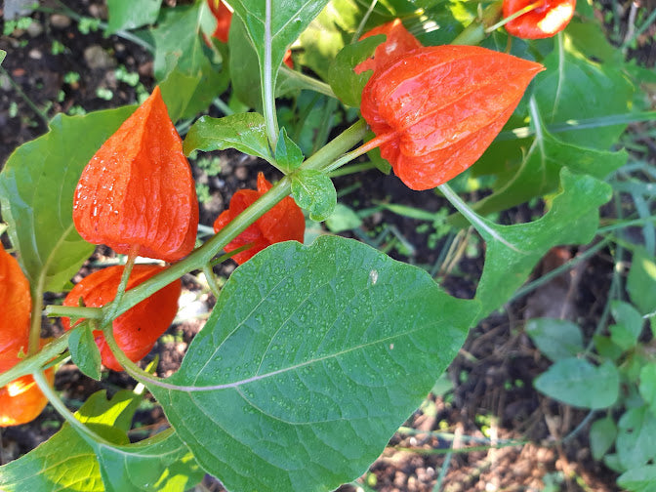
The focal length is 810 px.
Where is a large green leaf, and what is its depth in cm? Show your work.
Location: (539, 236)
Endpoints: (476, 293), (601, 182)
Size in the image = √((601 - 476)² + (293 - 182)²) = 167 px
Physical size ≈ 6.1 cm
Depth = focal length × physical size / size in the image = 810 × 6.1 / 167 = 29.6 cm
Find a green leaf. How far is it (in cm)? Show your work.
Location: (545, 169)
Endpoints: (474, 208), (623, 151)
Size in the image = √((623 - 474)² + (208 - 151)²) = 160 px
Physical size ≈ 6.2 cm
Depth = focal length × physical size / size in the image = 810 × 6.2 / 160 = 31.4 cm
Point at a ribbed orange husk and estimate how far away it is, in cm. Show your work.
Location: (442, 107)
Endpoints: (382, 144), (534, 62)
Size in the image = √((534 - 382)² + (144 - 62)²) = 173 px
Physical size ≈ 5.0 cm
Depth = focal length × physical size / size in the image = 810 × 5.0 / 173 = 23.4 cm
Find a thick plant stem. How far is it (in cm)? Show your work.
Location: (196, 255)
Endpoints: (0, 381), (366, 129)
Size in the image = √((366 - 0)² + (381 - 129)²) = 444 px
Physical size ≈ 13.5 cm
Depth = focal length × physical size / size in the image = 810 × 13.5 / 444 = 24.6 cm
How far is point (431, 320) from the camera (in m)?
0.240
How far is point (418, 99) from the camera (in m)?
0.232
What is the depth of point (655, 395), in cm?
37.9
